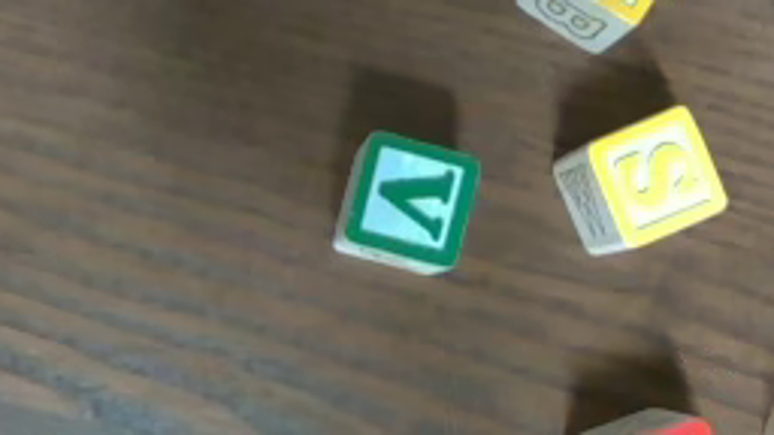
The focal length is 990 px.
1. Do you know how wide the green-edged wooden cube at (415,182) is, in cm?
Approximately 3.2 cm
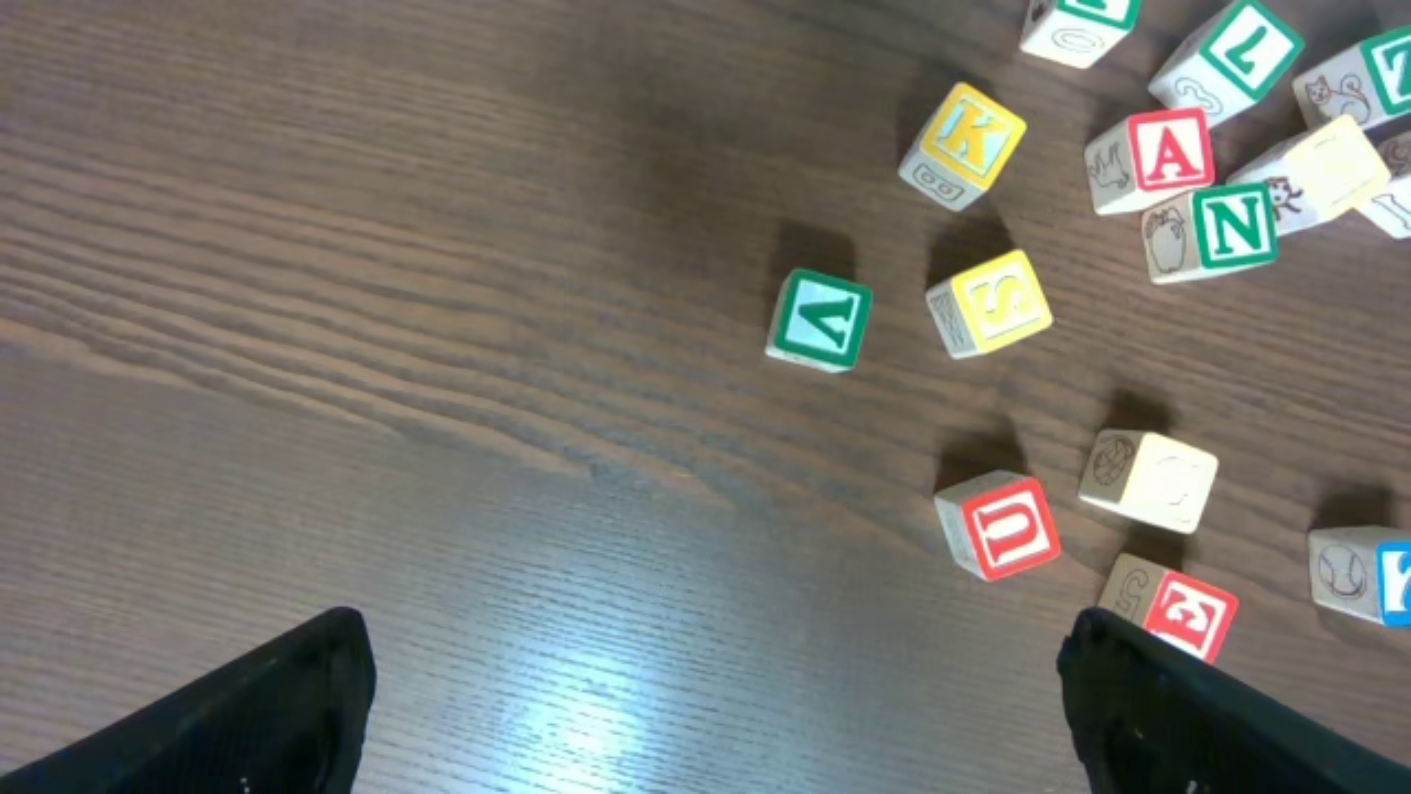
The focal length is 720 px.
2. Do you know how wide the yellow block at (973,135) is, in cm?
Approximately 3.0 cm
